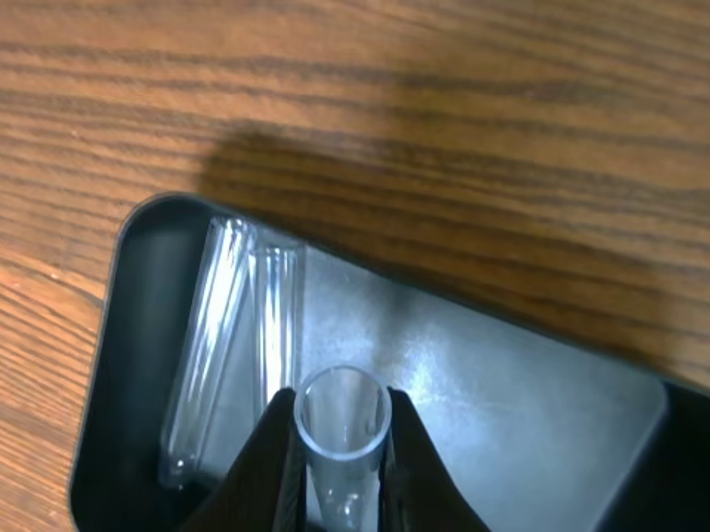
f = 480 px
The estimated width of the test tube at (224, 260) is 1.6 cm.
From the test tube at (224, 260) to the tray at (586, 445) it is 14.1 cm.
